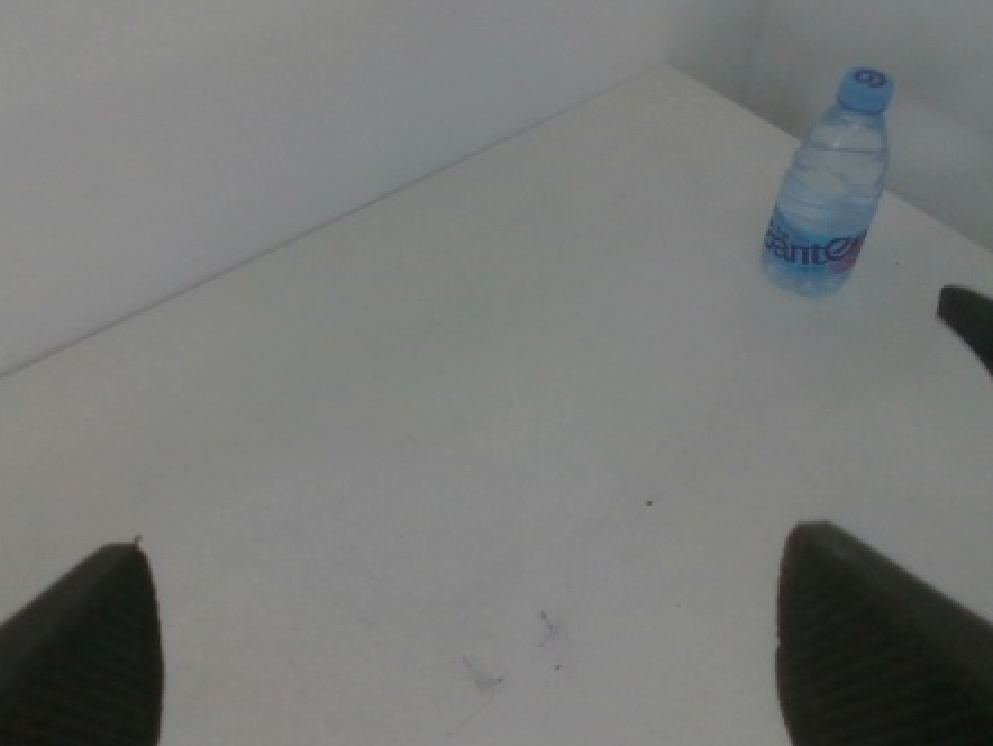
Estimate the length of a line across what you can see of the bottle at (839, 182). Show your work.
True size ≈ 6.3 cm
Edge pixels: (791, 165), (880, 197)
Size in pixels = √((880 − 791)² + (197 − 165)²) = 95 px
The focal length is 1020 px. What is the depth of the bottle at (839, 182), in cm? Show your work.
Distance from the camera = focal length × true size ÷ size in pixels = 1020 × 6.3 ÷ 95 = 67.6 cm
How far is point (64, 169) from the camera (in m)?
0.632
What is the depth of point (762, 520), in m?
0.608
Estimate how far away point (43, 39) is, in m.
0.571
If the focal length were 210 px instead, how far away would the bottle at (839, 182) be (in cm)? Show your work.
Distance from the camera = focal length × true size ÷ size in pixels = 210 × 6.3 ÷ 95 = 13.9 cm
